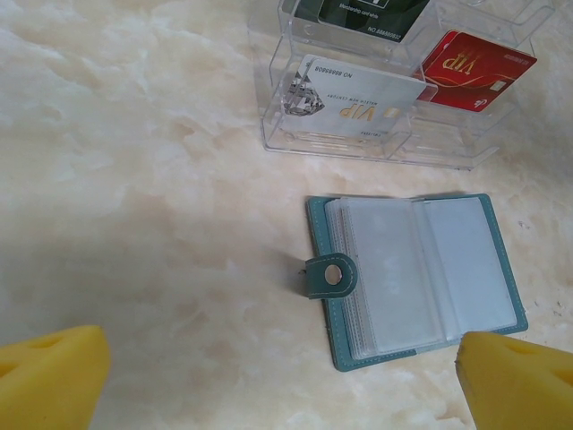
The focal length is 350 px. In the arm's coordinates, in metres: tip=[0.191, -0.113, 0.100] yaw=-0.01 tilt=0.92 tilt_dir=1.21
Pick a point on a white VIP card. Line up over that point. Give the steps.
White VIP card: pixel (358, 102)
Spot straight below the gripper: (204, 352)
Error right in the picture: about 0.078 m
Error up in the picture: about 0.150 m
Picture right, in the arm's axes = (cos(yaw), sin(yaw)) = (cos(-0.01), sin(-0.01)) = (1.000, -0.010)
Picture up, in the arm's axes = (-sin(yaw), cos(yaw)) = (0.010, 1.000)
Move = error right * picture right + error up * picture up = 0.078 * (1.000, -0.010) + 0.150 * (0.010, 1.000) = (0.080, 0.149) m
Goal = tip + move = (0.191, -0.113) + (0.080, 0.149) = (0.271, 0.036) m
Distance to move = sqrt(0.080^2 + 0.149^2) = 0.169 m
Already lined up (within 0.02 m)? 0.169 >= 0.02, so no
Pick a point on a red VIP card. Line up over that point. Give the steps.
Red VIP card: pixel (479, 67)
Spot straight below the gripper: (204, 352)
Error right in the picture: about 0.164 m
Error up in the picture: about 0.190 m
Picture right, in the arm's axes = (cos(yaw), sin(yaw)) = (cos(-0.01), sin(-0.01)) = (1.000, -0.010)
Picture up, in the arm's axes = (-sin(yaw), cos(yaw)) = (0.010, 1.000)
Move = error right * picture right + error up * picture up = 0.164 * (1.000, -0.010) + 0.190 * (0.010, 1.000) = (0.166, 0.188) m
Goal = tip + move = (0.191, -0.113) + (0.166, 0.188) = (0.357, 0.075) m
Distance to move = sqrt(0.166^2 + 0.188^2) = 0.251 m
Already lined up (within 0.02 m)? 0.251 >= 0.02, so no
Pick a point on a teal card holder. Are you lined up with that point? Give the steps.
Teal card holder: pixel (412, 279)
Spot straight below the gripper: (204, 352)
Error right in the picture: about 0.128 m
Error up in the picture: about 0.045 m
Picture right, in the arm's axes = (cos(yaw), sin(yaw)) = (cos(-0.01), sin(-0.01)) = (1.000, -0.010)
Picture up, in the arm's axes = (-sin(yaw), cos(yaw)) = (0.010, 1.000)
Move = error right * picture right + error up * picture up = 0.128 * (1.000, -0.010) + 0.045 * (0.010, 1.000) = (0.128, 0.044) m
Goal = tip + move = (0.191, -0.113) + (0.128, 0.044) = (0.319, -0.069) m
Distance to move = sqrt(0.128^2 + 0.044^2) = 0.135 m
Lined up (within 0.02 m)? 0.135 >= 0.02, so no
